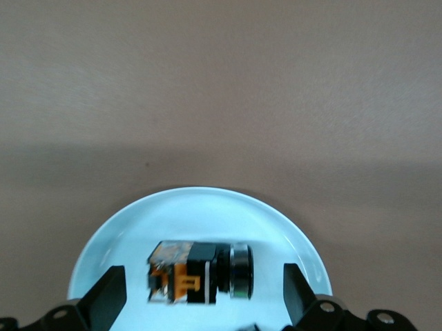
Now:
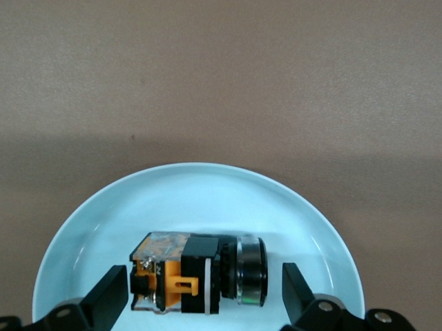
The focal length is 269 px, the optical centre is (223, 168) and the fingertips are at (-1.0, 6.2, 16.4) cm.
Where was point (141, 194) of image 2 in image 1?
[154, 210]
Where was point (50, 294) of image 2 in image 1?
[83, 286]
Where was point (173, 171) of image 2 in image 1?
[180, 193]
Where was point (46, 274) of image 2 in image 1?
[81, 270]
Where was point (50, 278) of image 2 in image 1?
[84, 274]
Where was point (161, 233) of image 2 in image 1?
[170, 241]
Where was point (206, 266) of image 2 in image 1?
[205, 268]
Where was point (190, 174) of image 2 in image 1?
[194, 195]
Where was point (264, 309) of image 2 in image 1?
[251, 301]
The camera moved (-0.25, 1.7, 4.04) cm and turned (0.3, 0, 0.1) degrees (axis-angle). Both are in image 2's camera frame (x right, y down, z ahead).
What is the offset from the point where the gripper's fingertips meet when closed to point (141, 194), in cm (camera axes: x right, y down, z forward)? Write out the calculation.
Match in image 1: (154, 210)
Lens distortion: small
Without the rotation = (154, 210) rotated by (-0.3, 0, -0.1) degrees = (154, 212)
Disparity in y = 212 - 194 = 18 px
Pixels from centre = 212 - 168 = 44 px
Depth = (focal length · move down - pixels from centre · move ahead) / disparity = (269 · 1.7 - 44 · 4.04) / 18 = (457.3 - 177.76) / 18 = 279.54 / 18 = 15.5 cm
Right of the camera = (x - centre x) · depth / focal length = (141 - 223) · 15.5 / 269 = -4.7 cm
Down from the camera = (y - centre y) · depth / focal length = (194 - 168) · 15.5 / 269 = 1.5 cm
From the fingertips = (right, down, depth) - fingertips = (-4.7, 1.5, 15.5) - (-1.0, 6.2, 16.4) = (-3.7, -4.7, -0.9) cm
Would the fingertips close on that exact spot? no
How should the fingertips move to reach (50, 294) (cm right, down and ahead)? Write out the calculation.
Match in image 1: (83, 286)
Lens distortion: small
Without the rotation = (83, 286) rotated by (-0.3, 0, -0.1) degrees = (83, 288)
Disparity in x = 83 - 50 = 33 px
Pixels from centre = 83 - 223 = -140 px
Depth = (focal length · move right - pixels from centre · move ahead) / disparity = (269 · (-0.25) - (-140) · 4.04) / 33 = (-67.25 - (-565.6)) / 33 = 498.35 / 33 = 15.1 cm
Right of the camera ≈ -9.9 cm
Down from the camera ≈ 7.2 cm
From the fingertips = (right, down, depth) - fingertips = (-9.9, 7.2, 15.1) - (-1.0, 6.2, 16.4) = (-8.9, 1.0, -1.3) cm
Would the fingertips close on that exact spot? no
